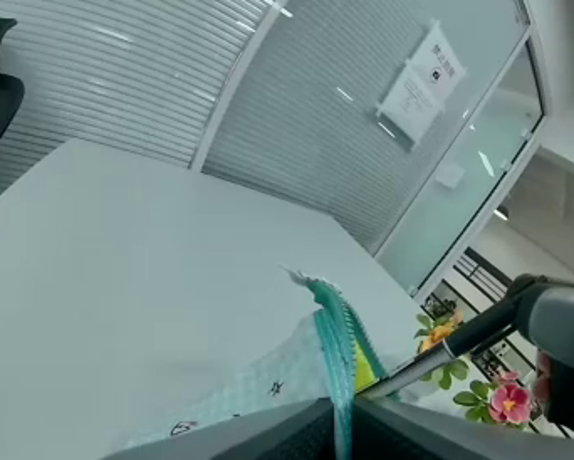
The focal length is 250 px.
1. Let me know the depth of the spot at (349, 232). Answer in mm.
Along the camera's viewing axis, the spot at (349, 232) is 1314 millimeters out.
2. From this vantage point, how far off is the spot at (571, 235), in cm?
Measured from the camera, the spot at (571, 235) is 233.9 centimeters away.
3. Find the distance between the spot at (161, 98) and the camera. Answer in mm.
The z-distance from the camera to the spot at (161, 98) is 713 millimeters.
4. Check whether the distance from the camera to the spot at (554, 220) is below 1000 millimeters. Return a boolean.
False
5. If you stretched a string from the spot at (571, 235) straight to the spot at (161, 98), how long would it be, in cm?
The spot at (161, 98) lies at a distance from the spot at (571, 235) of about 479.0 centimeters.
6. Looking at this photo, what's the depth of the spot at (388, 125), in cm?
Relative to the camera, the spot at (388, 125) sits at a depth of 104.9 centimeters.
